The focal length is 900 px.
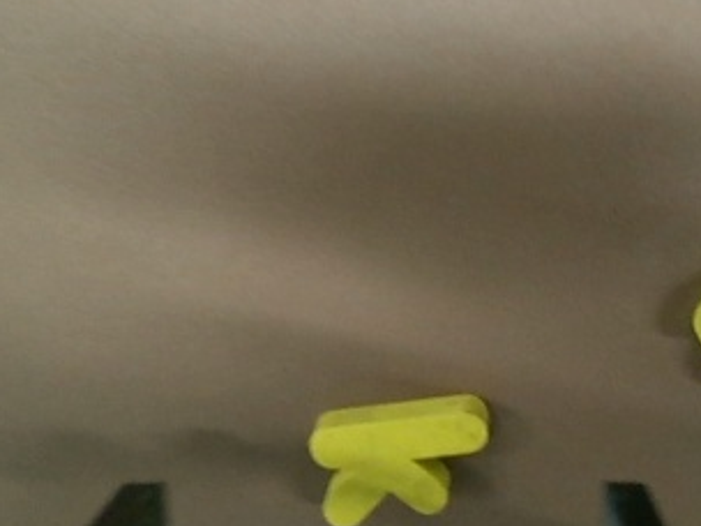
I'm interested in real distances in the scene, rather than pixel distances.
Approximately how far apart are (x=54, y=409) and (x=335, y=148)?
3.06 inches

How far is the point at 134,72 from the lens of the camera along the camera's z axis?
0.522 feet

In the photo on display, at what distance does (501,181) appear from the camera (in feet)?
0.51

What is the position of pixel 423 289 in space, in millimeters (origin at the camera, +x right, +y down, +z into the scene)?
(14, 5, 166)

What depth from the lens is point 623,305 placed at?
0.16 metres

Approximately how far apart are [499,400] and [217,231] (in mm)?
62

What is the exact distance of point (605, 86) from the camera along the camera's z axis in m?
0.15

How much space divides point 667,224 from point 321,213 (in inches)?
2.45

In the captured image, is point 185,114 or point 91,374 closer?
point 185,114

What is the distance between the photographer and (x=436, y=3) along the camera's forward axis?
148 millimetres

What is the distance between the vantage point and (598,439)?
0.17 m

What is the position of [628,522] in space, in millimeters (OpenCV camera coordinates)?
(43, 40, 138)

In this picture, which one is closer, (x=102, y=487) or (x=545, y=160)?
(x=545, y=160)

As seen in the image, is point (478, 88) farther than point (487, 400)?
No

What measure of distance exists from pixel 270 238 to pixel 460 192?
1.41 inches

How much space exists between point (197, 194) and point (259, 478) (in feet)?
0.19

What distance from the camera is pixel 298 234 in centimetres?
16.5

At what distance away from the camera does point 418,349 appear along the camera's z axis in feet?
0.56

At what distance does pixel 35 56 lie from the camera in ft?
0.53

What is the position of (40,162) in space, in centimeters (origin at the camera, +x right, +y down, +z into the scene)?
(-5.6, -1.9, 16.7)

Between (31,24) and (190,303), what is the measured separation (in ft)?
0.19
